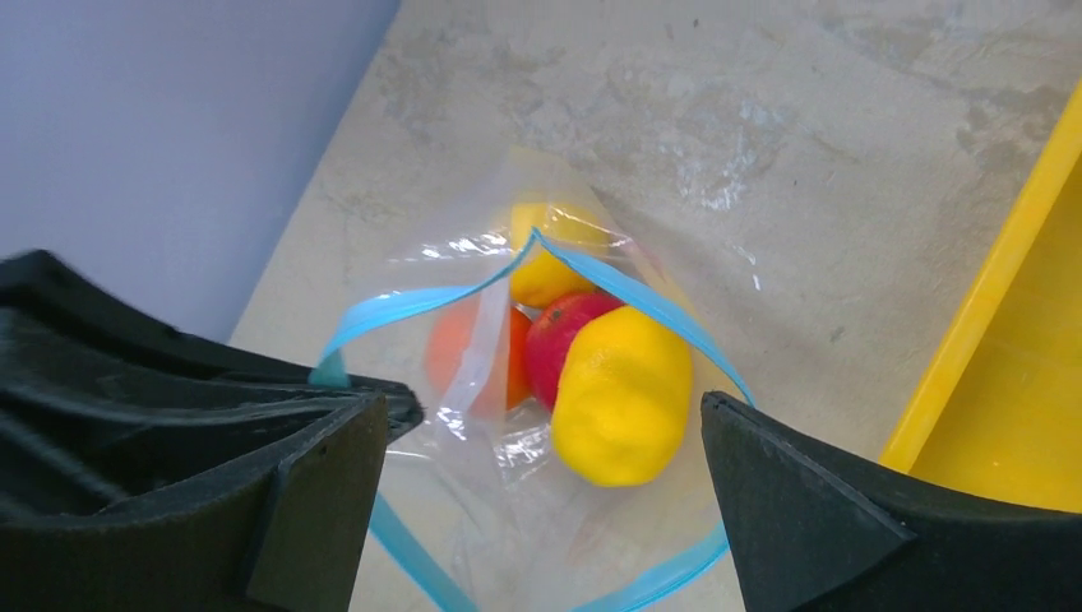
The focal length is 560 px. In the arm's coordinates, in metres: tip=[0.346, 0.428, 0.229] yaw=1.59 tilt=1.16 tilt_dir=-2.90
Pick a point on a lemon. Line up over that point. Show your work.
Lemon: at (629, 370)
Spot straight below the gripper: (650, 436)
Offset right in the picture ≈ -0.005 m
Offset up in the picture ≈ 0.026 m
Picture right, in the arm's axes = (cos(yaw), sin(yaw)) = (cos(1.59), sin(1.59)) = (-0.019, 1.000)
Picture up, in the arm's axes = (-sin(yaw), cos(yaw)) = (-1.000, -0.019)
Move = offset right × picture right + offset up × picture up = -0.005 × (-0.019, 1.000) + 0.026 × (-1.000, -0.019) = (-0.026, -0.005) m
New position = tip + move = (0.346, 0.428) + (-0.026, -0.005) = (0.320, 0.423) m
Distance to move = √((-0.026)² + (-0.005)²) = 0.026 m
Already lined up (within 0.02 m)? 0.026 ≥ 0.02, so no
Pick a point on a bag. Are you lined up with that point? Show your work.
Bag: at (508, 536)
Spot straight below the gripper: (650, 436)
Offset right in the picture ≈ -0.138 m
Offset up in the picture ≈ -0.053 m
Picture right, in the arm's axes = (cos(yaw), sin(yaw)) = (cos(1.59), sin(1.59)) = (-0.019, 1.000)
Picture up, in the arm's axes = (-sin(yaw), cos(yaw)) = (-1.000, -0.019)
Move = offset right × picture right + offset up × picture up = -0.138 × (-0.019, 1.000) + (-0.053) × (-1.000, -0.019) = (0.056, -0.137) m
New position = tip + move = (0.346, 0.428) + (0.056, -0.137) = (0.402, 0.291) m
Distance to move = √(0.056² + (-0.137)²) = 0.148 m
Lined up (within 0.02 m)? 0.148 ≥ 0.02, so no
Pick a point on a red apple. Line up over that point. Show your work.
Red apple: at (576, 309)
Spot straight below the gripper: (650, 436)
Offset right in the picture ≈ -0.050 m
Offset up in the picture ≈ 0.072 m
Picture right, in the arm's axes = (cos(yaw), sin(yaw)) = (cos(1.59), sin(1.59)) = (-0.019, 1.000)
Picture up, in the arm's axes = (-sin(yaw), cos(yaw)) = (-1.000, -0.019)
Move = offset right × picture right + offset up × picture up = -0.050 × (-0.019, 1.000) + 0.072 × (-1.000, -0.019) = (-0.071, -0.051) m
New position = tip + move = (0.346, 0.428) + (-0.071, -0.051) = (0.275, 0.377) m
Distance to move = √((-0.071)² + (-0.051)²) = 0.087 m
Already lined up (within 0.02 m)? 0.087 ≥ 0.02, so no
